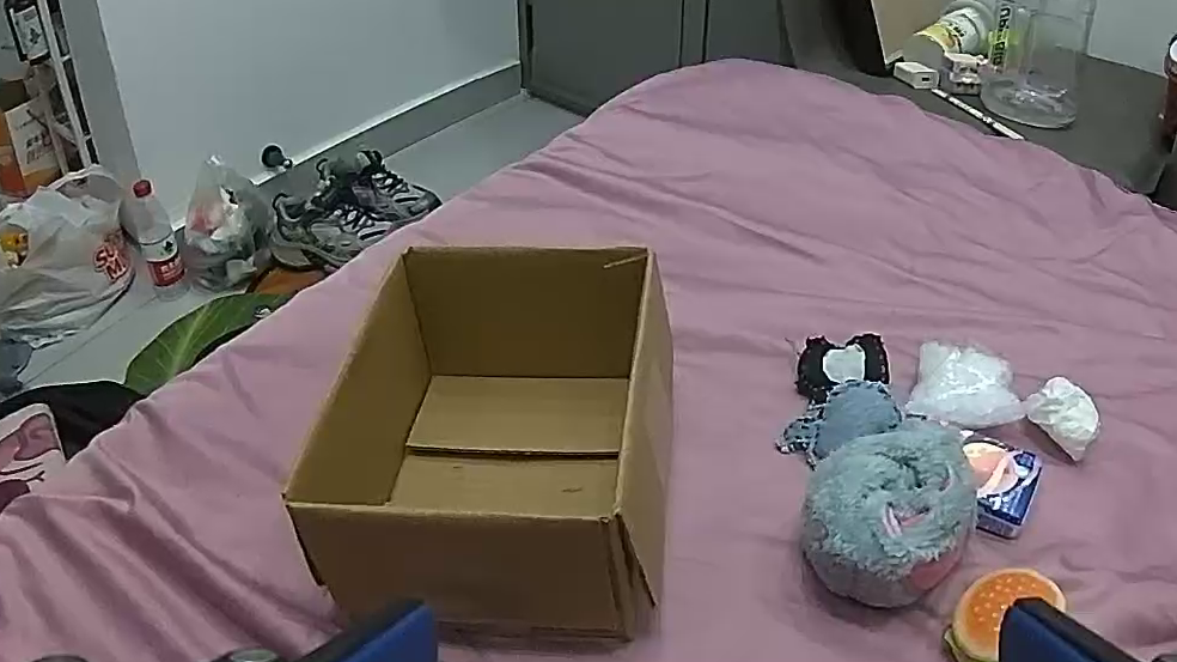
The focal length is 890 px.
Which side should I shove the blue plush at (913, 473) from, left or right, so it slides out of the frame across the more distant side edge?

right

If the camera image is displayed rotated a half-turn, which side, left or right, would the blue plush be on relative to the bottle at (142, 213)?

left

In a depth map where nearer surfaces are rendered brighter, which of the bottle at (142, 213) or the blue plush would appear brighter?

the blue plush

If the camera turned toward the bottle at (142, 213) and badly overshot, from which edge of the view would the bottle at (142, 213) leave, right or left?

right

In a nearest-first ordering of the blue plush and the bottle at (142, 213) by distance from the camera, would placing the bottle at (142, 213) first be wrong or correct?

wrong

